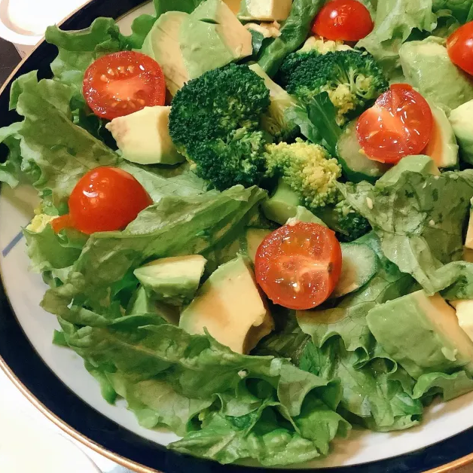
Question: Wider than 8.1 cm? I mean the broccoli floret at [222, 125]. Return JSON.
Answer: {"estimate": false}

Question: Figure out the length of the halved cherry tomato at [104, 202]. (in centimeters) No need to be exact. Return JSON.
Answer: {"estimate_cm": 3}

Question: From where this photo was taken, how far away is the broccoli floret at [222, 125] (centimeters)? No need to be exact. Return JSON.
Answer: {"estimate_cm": 24}

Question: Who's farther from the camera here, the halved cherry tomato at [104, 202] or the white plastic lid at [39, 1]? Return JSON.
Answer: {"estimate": "white plastic lid"}

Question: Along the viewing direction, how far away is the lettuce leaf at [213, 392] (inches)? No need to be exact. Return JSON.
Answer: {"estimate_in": 9}

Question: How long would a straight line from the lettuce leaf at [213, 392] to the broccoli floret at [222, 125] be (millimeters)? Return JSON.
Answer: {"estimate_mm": 85}

